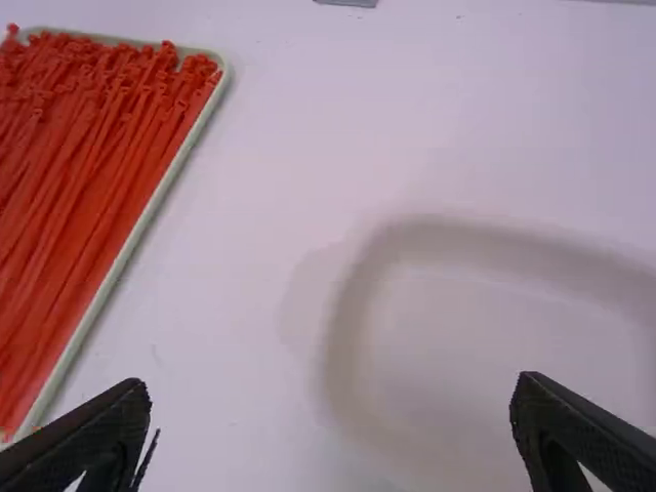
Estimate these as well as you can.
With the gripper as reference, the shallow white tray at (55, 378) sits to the left.
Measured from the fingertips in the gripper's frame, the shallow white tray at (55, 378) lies 17.9 cm to the left, 11.5 cm down and 12.5 cm forward.
